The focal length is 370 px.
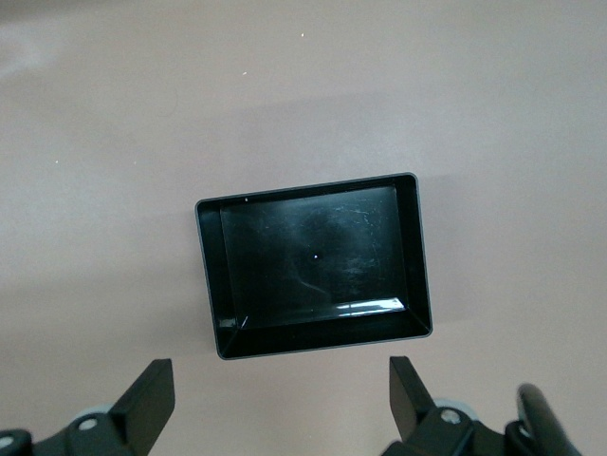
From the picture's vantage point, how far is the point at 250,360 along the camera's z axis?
0.65m

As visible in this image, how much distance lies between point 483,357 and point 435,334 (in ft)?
0.30

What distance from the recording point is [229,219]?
2.051 feet

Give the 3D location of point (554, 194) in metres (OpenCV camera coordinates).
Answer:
(0.413, -0.059, 0.605)

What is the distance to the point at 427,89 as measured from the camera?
0.60m

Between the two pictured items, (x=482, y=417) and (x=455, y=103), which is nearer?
(x=455, y=103)

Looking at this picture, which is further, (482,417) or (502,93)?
(482,417)

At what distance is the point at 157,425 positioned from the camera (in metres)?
0.13

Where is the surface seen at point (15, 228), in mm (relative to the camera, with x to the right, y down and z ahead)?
(-512, -2, 640)

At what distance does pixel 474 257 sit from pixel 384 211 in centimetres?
17.3

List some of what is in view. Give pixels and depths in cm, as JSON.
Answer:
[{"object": "box", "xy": [421, 256], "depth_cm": 55.2}]

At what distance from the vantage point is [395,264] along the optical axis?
2.044 feet

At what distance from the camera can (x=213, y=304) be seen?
55.2 cm

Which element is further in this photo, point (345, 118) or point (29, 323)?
point (29, 323)

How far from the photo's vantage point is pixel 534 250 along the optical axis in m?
0.61

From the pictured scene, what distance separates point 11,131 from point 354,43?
1.974 ft

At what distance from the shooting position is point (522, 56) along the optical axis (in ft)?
1.92

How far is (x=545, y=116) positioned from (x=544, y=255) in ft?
0.75
